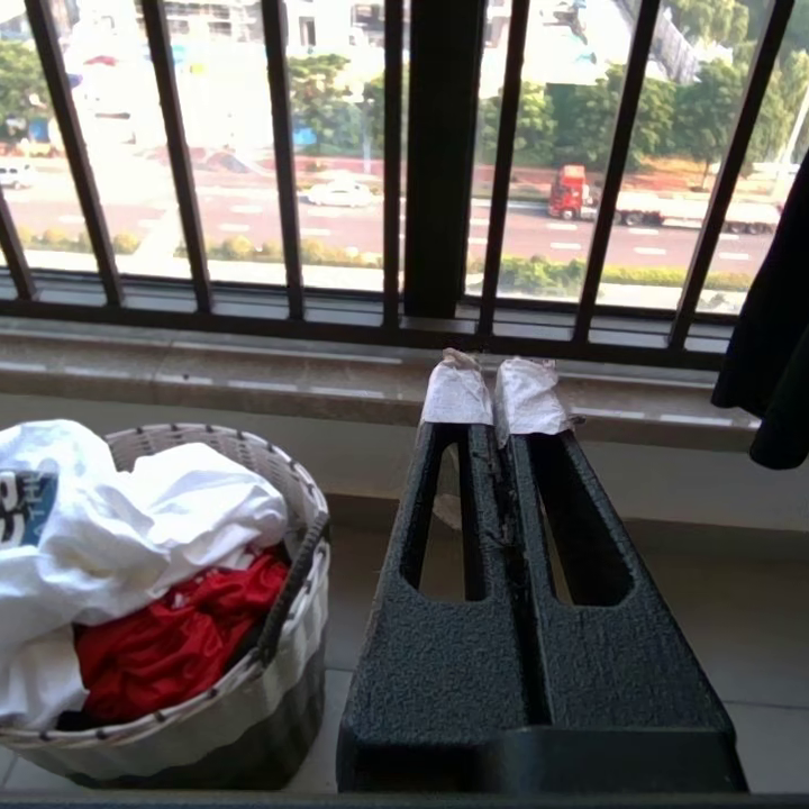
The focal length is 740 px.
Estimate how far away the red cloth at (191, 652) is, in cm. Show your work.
Actual span ≈ 8.6 cm
Edge pixels: (165, 595), (208, 688)
Apparent span = √((208 − 165)² + (688 − 595)²) = 102 px
Depth = focal length × actual span ÷ apparent span = 740 × 8.6 ÷ 102 = 62.4 cm
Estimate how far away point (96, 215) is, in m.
0.909
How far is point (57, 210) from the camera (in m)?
0.956
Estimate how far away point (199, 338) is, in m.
1.017
